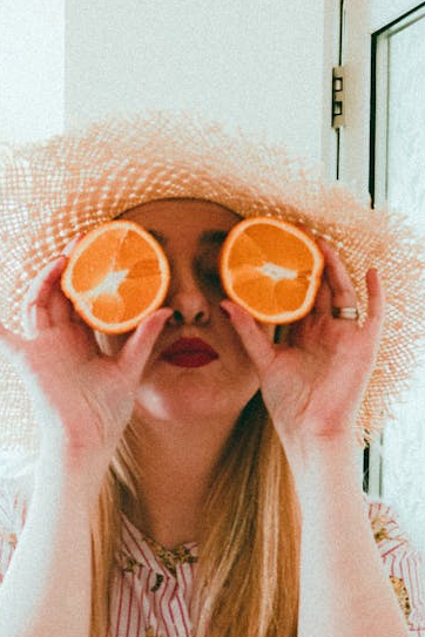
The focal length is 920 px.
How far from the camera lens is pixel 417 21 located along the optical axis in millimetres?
1677

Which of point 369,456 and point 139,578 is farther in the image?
point 369,456

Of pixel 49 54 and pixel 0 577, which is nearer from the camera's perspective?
pixel 0 577

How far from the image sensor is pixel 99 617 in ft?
2.82

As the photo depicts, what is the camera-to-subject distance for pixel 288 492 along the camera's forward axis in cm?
94

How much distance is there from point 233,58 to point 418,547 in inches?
38.3

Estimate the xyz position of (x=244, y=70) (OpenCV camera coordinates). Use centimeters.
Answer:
(6, -47, 181)

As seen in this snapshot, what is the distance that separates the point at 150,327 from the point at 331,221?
25cm

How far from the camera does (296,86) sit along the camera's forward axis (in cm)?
181

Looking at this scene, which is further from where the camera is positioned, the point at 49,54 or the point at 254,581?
the point at 49,54

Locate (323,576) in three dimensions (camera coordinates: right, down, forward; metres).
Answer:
(0.10, 0.22, 0.79)

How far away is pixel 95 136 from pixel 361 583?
0.49 meters

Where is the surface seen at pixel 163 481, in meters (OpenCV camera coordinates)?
(-0.05, 0.17, 0.95)

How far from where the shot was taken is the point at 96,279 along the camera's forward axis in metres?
0.79

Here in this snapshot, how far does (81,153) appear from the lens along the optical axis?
35.7 inches

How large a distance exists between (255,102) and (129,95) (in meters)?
0.24

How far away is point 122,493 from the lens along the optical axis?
0.96m

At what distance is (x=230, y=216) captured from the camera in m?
0.91

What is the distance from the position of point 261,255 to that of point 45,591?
1.11 ft

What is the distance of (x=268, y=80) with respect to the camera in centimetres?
181

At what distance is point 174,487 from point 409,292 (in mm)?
343
